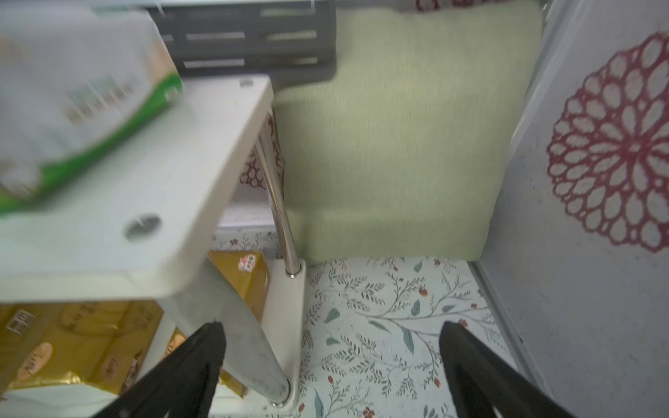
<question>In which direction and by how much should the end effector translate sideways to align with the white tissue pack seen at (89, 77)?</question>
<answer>Around 12.6 cm to the left.</answer>
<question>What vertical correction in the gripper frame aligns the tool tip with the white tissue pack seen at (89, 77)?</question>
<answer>Move the gripper 8.9 cm up.</answer>
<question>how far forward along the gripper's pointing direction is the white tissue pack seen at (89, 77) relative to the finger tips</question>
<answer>The white tissue pack seen at (89, 77): 7.1 cm.</answer>
